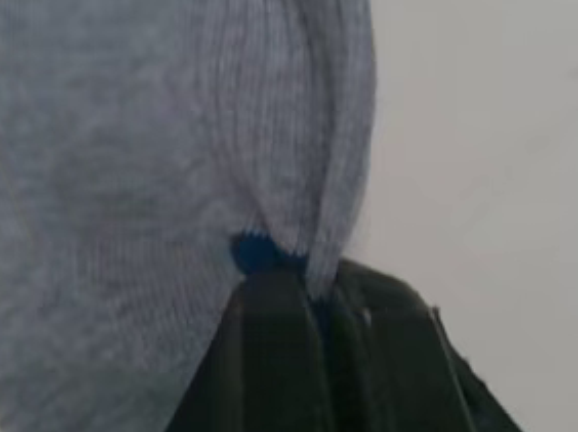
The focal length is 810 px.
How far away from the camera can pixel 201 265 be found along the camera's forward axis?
0.101 m

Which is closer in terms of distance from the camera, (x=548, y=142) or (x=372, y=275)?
(x=372, y=275)

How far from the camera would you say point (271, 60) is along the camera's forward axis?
0.101 m

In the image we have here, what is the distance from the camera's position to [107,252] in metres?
0.104

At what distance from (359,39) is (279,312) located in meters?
0.040

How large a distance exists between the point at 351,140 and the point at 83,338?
42mm

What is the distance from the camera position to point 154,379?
0.099 m

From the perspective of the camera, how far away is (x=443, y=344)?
74 millimetres

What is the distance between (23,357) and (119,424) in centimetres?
1.6

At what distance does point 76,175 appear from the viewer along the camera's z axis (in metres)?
0.107

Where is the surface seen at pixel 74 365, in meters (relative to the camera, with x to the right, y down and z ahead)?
(-0.027, 0.019, 0.101)

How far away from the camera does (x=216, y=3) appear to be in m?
0.105

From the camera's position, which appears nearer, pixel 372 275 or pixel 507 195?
pixel 372 275

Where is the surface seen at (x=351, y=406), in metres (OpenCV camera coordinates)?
(0.005, 0.016, 0.068)

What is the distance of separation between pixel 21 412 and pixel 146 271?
0.025 metres

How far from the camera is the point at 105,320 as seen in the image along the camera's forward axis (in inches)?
4.01

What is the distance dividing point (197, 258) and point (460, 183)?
0.037m

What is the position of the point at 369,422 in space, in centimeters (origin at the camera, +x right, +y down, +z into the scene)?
(0.6, 1.7, 6.5)

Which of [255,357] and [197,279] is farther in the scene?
[197,279]

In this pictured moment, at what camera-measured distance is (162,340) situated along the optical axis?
10.0 centimetres
